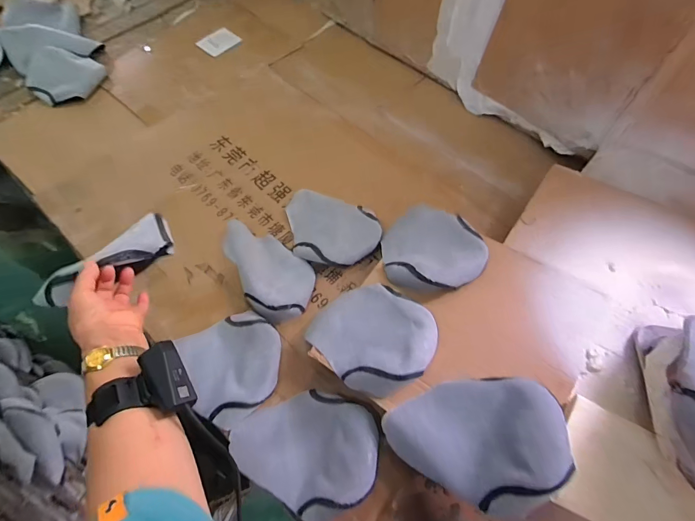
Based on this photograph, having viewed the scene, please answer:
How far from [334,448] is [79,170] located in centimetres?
100.2

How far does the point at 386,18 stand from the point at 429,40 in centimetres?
18.1

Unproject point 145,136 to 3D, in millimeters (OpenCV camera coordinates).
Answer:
(-606, -372, 1106)

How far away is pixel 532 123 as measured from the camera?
112.3cm

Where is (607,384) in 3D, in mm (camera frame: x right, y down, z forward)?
(458, 220, 636)

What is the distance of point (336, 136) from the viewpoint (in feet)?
3.609

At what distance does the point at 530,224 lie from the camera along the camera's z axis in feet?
2.649

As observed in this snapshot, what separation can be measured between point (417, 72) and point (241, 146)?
0.669 metres

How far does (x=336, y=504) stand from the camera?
0.606 m

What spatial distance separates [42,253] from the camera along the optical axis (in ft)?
5.832

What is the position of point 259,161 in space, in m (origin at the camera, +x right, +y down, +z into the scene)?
(-0.253, -0.283, 1.056)

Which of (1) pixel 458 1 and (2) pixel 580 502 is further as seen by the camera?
(1) pixel 458 1

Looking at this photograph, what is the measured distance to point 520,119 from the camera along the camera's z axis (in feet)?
3.681

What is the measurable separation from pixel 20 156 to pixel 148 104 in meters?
0.376

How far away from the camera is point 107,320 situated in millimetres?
413

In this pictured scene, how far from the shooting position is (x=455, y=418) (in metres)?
0.611

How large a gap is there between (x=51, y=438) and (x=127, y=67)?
3.890 feet

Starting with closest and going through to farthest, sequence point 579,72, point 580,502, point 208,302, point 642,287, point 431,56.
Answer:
point 580,502 → point 642,287 → point 208,302 → point 579,72 → point 431,56

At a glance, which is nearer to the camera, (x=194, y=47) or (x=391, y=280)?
(x=391, y=280)

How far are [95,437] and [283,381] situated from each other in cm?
44.5

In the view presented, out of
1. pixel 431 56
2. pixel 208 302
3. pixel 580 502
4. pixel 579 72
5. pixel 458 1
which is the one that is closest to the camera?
pixel 580 502

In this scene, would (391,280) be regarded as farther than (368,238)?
No

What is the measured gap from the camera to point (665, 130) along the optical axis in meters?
0.845
